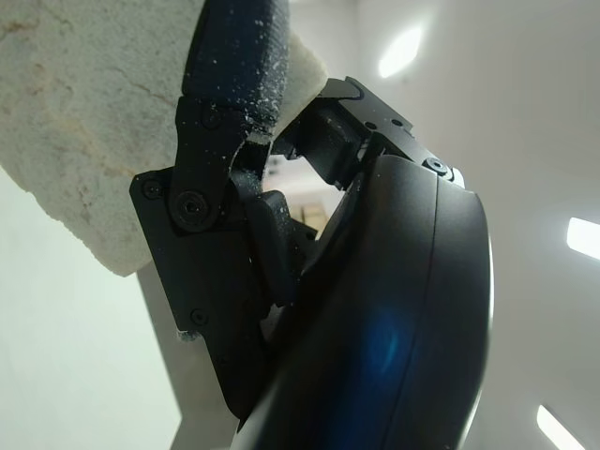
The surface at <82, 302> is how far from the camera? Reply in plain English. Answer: Relative to the camera, the surface at <82, 302> sits at a depth of 0.431 metres.
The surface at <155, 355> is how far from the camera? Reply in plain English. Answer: Relative to the camera, the surface at <155, 355> sits at a depth of 0.595 metres.
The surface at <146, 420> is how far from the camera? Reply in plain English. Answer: Relative to the camera, the surface at <146, 420> sits at a depth of 0.523 metres.
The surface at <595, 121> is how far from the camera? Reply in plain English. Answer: Relative to the camera, the surface at <595, 121> sits at a depth of 1.823 metres.
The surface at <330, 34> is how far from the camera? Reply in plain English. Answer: Relative to the camera, the surface at <330, 34> sits at a depth of 3.822 metres.
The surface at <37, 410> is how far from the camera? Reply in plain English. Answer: Relative to the camera, the surface at <37, 410> sits at a depth of 0.324 metres.
